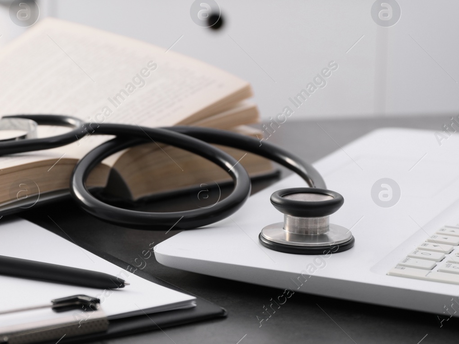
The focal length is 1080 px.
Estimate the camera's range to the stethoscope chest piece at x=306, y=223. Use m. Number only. 0.542
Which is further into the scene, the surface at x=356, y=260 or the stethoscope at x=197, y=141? stethoscope at x=197, y=141
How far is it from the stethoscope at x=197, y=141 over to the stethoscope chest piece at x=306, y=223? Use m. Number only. 0.110
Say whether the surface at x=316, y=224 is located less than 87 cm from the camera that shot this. yep
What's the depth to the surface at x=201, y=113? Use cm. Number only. 70.3
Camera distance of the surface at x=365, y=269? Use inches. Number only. 20.1
